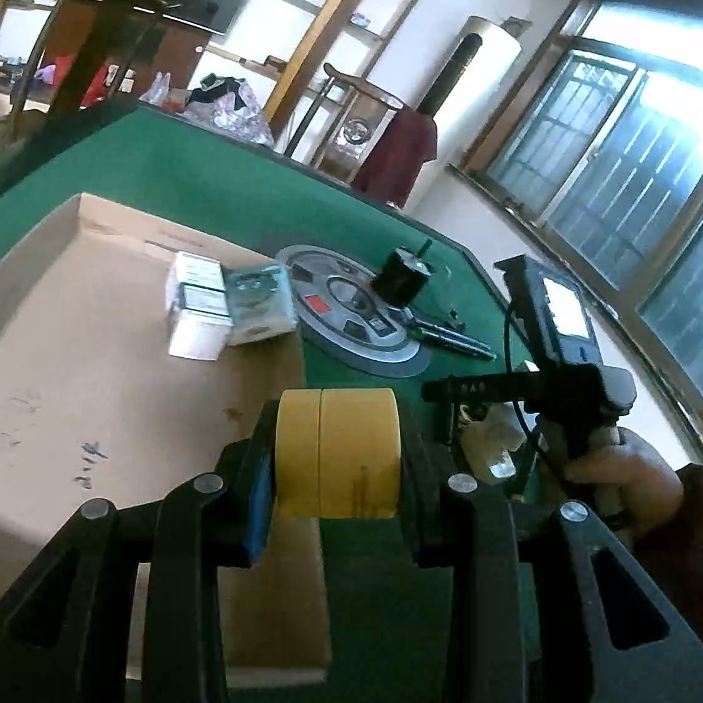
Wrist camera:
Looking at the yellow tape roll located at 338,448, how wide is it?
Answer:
Around 0.03 meters, I'd say.
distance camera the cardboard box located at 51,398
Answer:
It's about 0.16 meters away.
